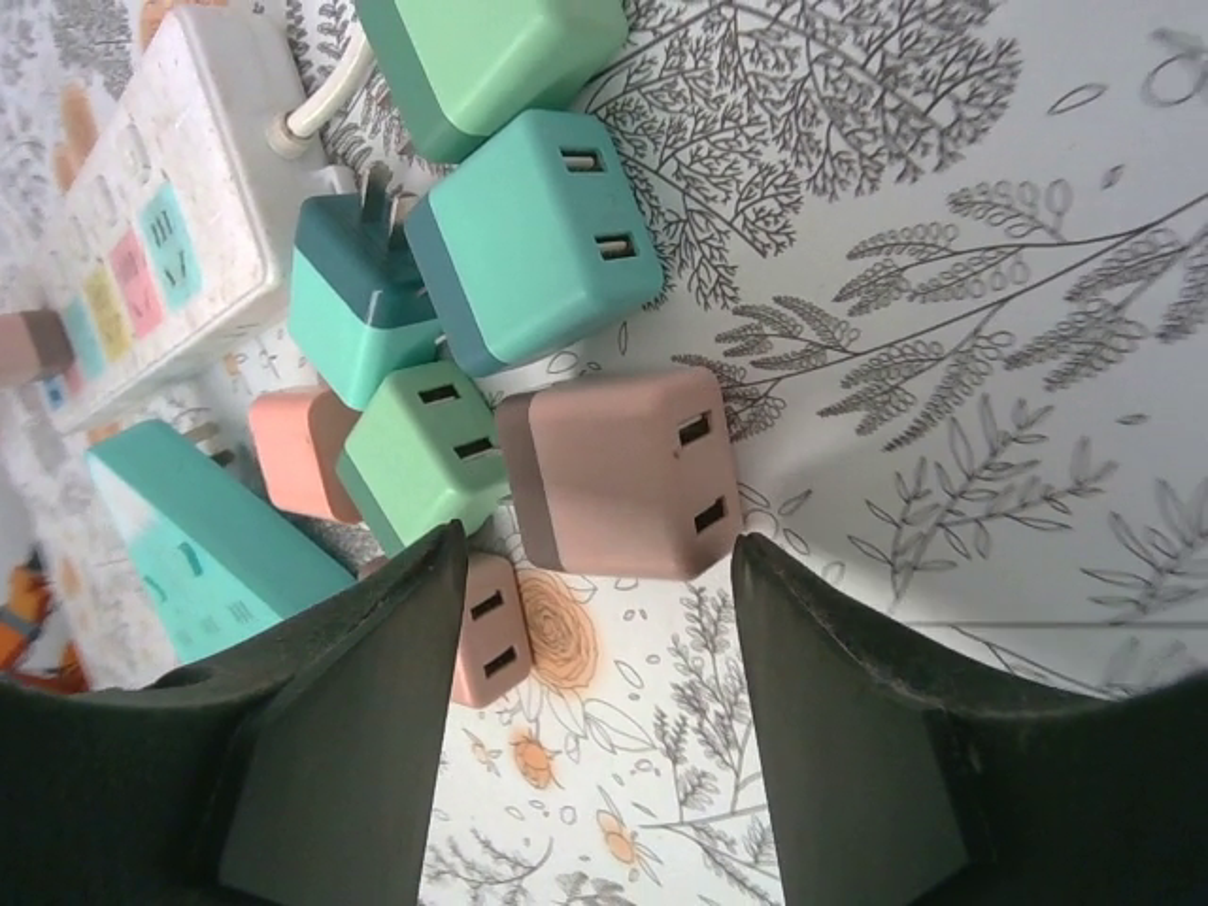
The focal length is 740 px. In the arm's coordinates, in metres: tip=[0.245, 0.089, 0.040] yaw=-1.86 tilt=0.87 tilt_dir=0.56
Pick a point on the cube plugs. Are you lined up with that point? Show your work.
Cube plugs: pixel (614, 472)
Spot straight below the gripper: (605, 542)
Gap right in the image ≈ 0.001 m
Gap up in the image ≈ 0.015 m
Image right, in the arm's axes = (cos(yaw), sin(yaw)) = (cos(-1.86), sin(-1.86)) = (-0.285, -0.958)
Image up, in the arm's axes = (-sin(yaw), cos(yaw)) = (0.958, -0.285)
Move = gap right × image right + gap up × image up = 0.001 × (-0.285, -0.958) + 0.015 × (0.958, -0.285) = (0.014, -0.005) m
Target = tip + move = (0.245, 0.089) + (0.014, -0.005) = (0.259, 0.084) m
Distance to move = √(0.014² + (-0.005)²) = 0.015 m
Lined up (within 0.02 m)? 0.015 < 0.02, so yes
